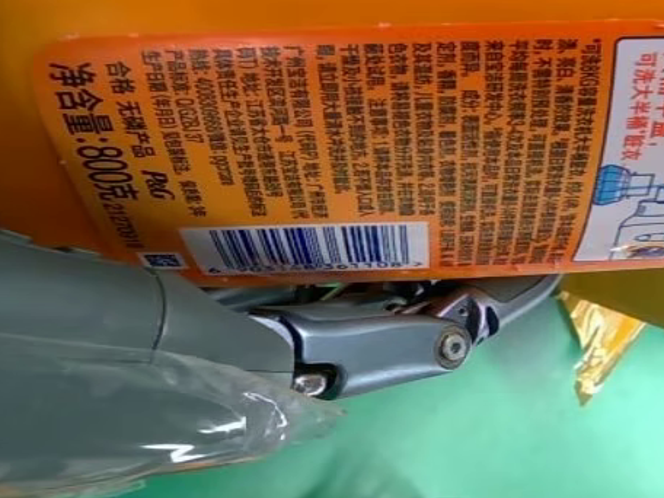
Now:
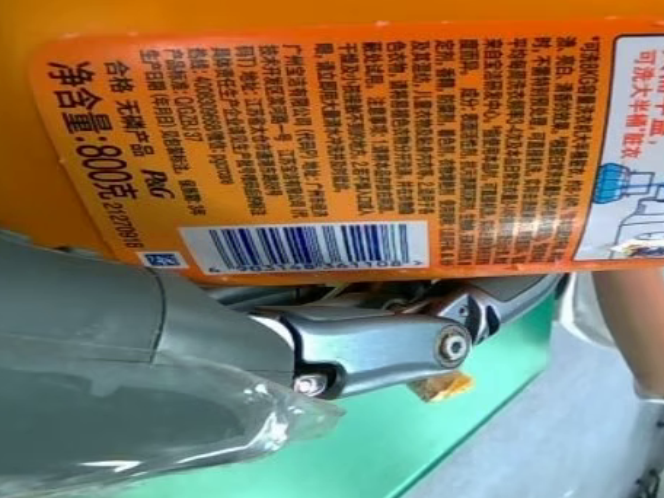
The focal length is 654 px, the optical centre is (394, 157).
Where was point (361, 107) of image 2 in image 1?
moved
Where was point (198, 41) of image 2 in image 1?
moved
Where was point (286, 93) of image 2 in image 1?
moved
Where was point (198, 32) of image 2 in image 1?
moved
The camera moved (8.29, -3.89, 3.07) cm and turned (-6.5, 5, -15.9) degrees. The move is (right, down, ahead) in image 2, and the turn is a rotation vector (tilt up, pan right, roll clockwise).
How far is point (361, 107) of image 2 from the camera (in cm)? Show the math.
Match in image 1: it moved, so can't triangulate
Estimated depth ≈ 8.4 cm
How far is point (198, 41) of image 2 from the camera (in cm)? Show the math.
Match in image 1: it moved, so can't triangulate
Estimated depth ≈ 7.8 cm
